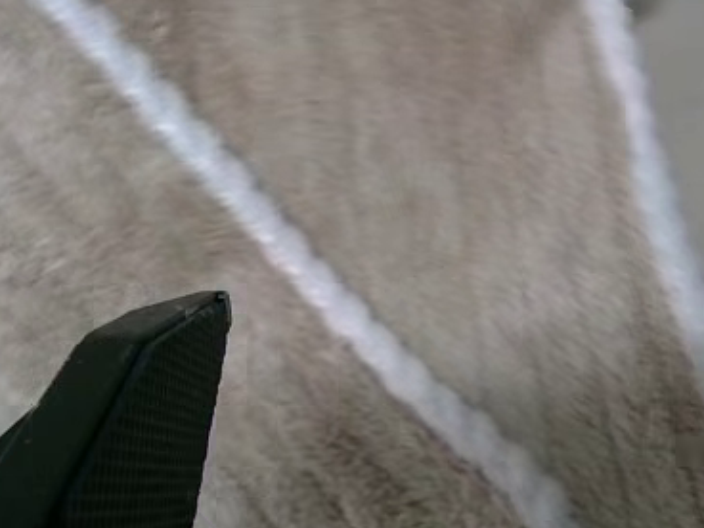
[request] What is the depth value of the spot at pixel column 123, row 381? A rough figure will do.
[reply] 0.07 metres
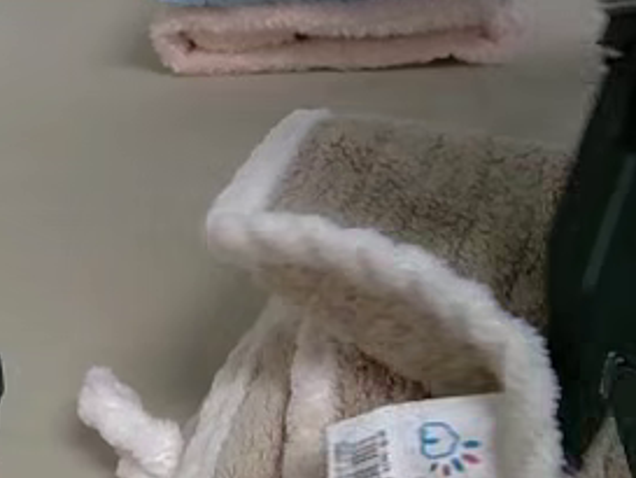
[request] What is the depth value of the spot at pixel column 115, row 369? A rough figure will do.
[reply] 0.21 metres
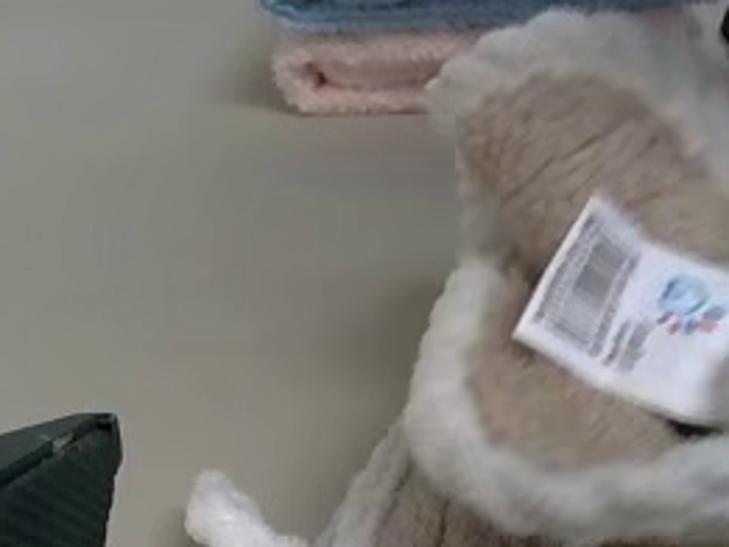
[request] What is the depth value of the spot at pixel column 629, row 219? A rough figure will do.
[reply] 0.18 metres
